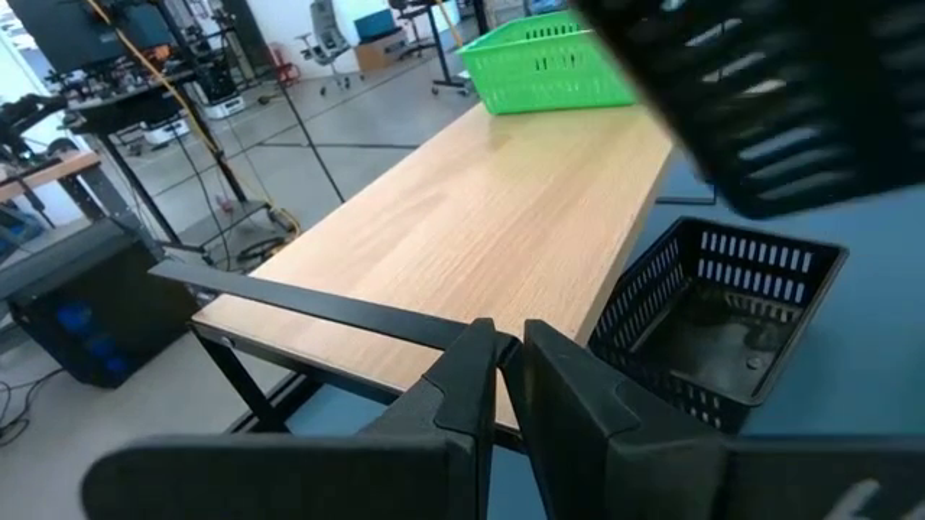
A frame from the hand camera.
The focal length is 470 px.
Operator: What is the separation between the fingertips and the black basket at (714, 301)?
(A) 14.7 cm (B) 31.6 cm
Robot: (B) 31.6 cm
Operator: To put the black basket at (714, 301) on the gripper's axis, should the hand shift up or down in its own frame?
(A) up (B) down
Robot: (B) down
